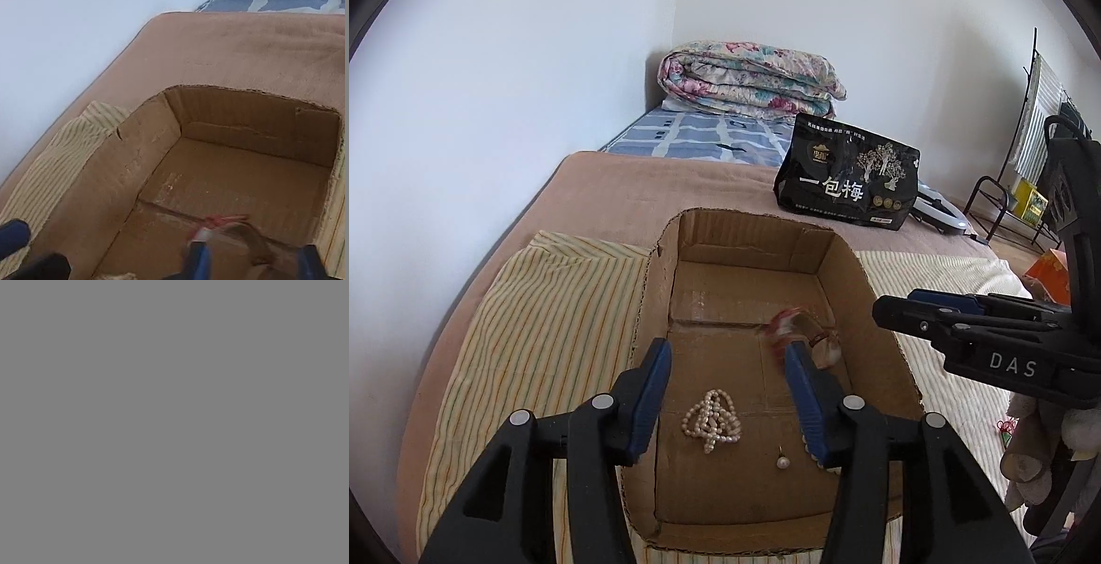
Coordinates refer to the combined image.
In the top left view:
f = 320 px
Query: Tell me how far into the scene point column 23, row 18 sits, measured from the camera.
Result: Its depth is about 40.1 centimetres.
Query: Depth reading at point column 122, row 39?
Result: Somewhere near 55.7 centimetres.
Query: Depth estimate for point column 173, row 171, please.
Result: 28.3 centimetres.
